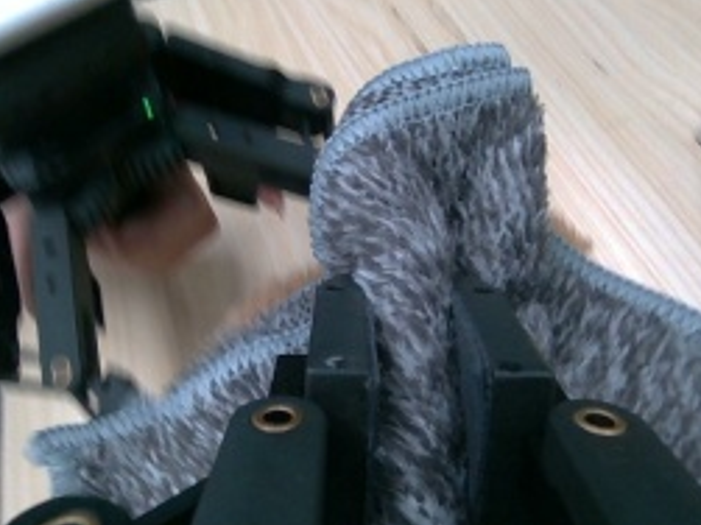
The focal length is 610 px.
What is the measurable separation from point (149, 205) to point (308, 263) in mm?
94

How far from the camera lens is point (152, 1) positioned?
1.462 ft

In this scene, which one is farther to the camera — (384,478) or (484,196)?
(484,196)

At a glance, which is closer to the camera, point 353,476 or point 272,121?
point 353,476

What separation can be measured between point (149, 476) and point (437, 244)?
63 millimetres

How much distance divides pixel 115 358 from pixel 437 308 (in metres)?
0.215

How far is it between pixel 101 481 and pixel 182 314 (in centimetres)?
18.4

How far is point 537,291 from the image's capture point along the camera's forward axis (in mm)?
124

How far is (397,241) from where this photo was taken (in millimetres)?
102

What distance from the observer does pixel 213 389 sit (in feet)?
0.366

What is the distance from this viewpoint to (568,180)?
298 mm

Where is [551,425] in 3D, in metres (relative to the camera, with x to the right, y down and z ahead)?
(0.022, 0.018, 0.067)

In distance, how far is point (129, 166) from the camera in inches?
7.54

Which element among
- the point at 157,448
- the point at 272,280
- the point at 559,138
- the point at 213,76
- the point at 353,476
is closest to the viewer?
the point at 353,476

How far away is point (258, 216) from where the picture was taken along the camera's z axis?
0.310m

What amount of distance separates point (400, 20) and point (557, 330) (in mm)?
316

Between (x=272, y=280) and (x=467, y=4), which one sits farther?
(x=467, y=4)

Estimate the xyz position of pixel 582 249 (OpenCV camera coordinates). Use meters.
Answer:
(0.104, -0.006, 0.274)

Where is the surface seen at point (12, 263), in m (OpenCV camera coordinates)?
(-0.105, 0.000, 0.187)

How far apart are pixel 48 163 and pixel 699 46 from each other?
0.342 m

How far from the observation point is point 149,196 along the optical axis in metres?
0.210

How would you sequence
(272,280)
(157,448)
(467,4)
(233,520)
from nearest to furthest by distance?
(233,520) → (157,448) → (272,280) → (467,4)

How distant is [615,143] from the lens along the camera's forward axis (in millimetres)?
308
